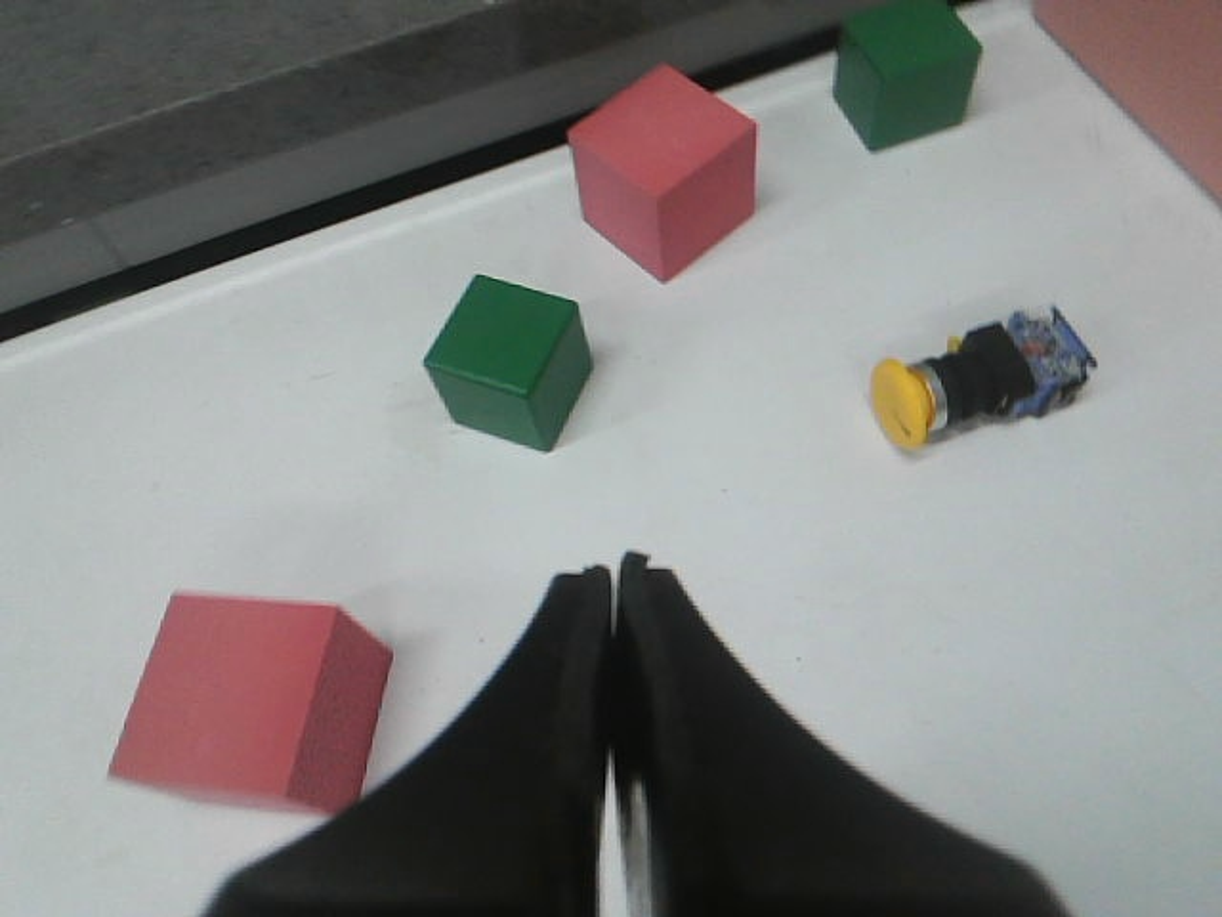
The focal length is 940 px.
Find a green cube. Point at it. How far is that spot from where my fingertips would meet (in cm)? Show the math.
Where the fingertips would meet: at (608, 687), depth ≈ 11.6 cm
Green cube: at (506, 363), depth ≈ 36.3 cm
Forward = object depth - fingertip depth = 36.3 - 11.6 = 24.7 cm
Right of the fingertips ≈ -4.0 cm
Down from the fingertips ≈ -5.5 cm
Total distance = sqrt(forward^2 + right^2 + down^2) = sqrt(24.7^2 + (-4.0)^2 + (-5.5)^2) = 25.6 cm
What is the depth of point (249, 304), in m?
0.453
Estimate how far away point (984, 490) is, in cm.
36.7
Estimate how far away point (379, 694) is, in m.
0.351
